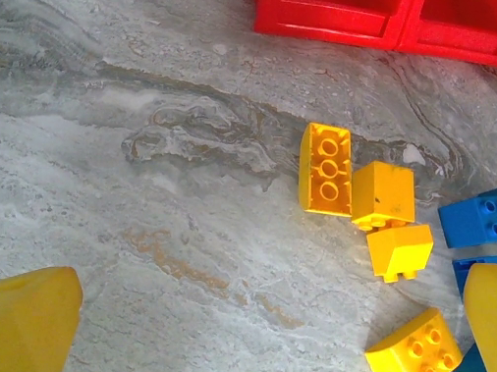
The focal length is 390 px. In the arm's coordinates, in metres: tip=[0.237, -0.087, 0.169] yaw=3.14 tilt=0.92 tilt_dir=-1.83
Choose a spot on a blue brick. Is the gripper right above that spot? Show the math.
Blue brick: pixel (495, 216)
Spot straight below the gripper: (188, 306)
Offset right in the picture ≈ 0.208 m
Offset up in the picture ≈ 0.060 m
Picture right, in the arm's axes = (cos(yaw), sin(yaw)) = (cos(3.14), sin(3.14)) = (-1.000, 0.002)
Picture up, in the arm's axes = (-sin(yaw), cos(yaw)) = (-0.002, -1.000)
Move = offset right · picture right + offset up · picture up = 0.208 · (-1.000, 0.002) + 0.060 · (-0.002, -1.000) = (-0.208, -0.060) m
Goal = tip + move = (0.237, -0.087) + (-0.208, -0.060) = (0.029, -0.147) m
Length of the move = √((-0.208)² + (-0.060)²) = 0.216 m
Lined up (within 0.02 m)? 0.216 ≥ 0.02, so no
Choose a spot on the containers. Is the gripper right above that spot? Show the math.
Containers: pixel (334, 21)
Spot straight below the gripper: (188, 306)
Offset right in the picture ≈ 0.089 m
Offset up in the picture ≈ 0.203 m
Picture right, in the arm's axes = (cos(yaw), sin(yaw)) = (cos(3.14), sin(3.14)) = (-1.000, 0.002)
Picture up, in the arm's axes = (-sin(yaw), cos(yaw)) = (-0.002, -1.000)
Move = offset right · picture right + offset up · picture up = 0.089 · (-1.000, 0.002) + 0.203 · (-0.002, -1.000) = (-0.089, -0.203) m
Goal = tip + move = (0.237, -0.087) + (-0.089, -0.203) = (0.148, -0.290) m
Length of the move = √((-0.089)² + (-0.203)²) = 0.222 m
Lined up (within 0.02 m)? 0.222 ≥ 0.02, so no
